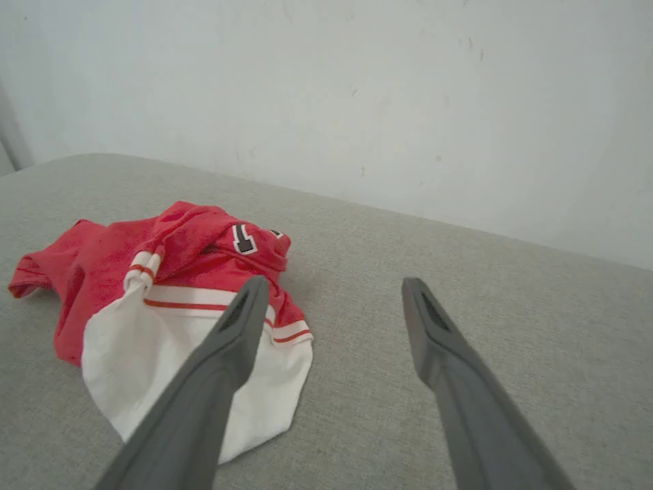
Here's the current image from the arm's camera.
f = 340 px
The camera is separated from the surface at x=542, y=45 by 441 millimetres.
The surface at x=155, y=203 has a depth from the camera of 427 millimetres.
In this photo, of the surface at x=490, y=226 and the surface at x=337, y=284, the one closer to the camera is the surface at x=337, y=284.
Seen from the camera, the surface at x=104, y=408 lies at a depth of 177 millimetres.
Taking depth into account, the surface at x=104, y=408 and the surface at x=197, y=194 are 327 millimetres apart.
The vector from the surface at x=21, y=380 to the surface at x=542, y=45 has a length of 647 millimetres.
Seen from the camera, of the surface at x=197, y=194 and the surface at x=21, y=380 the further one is the surface at x=197, y=194.
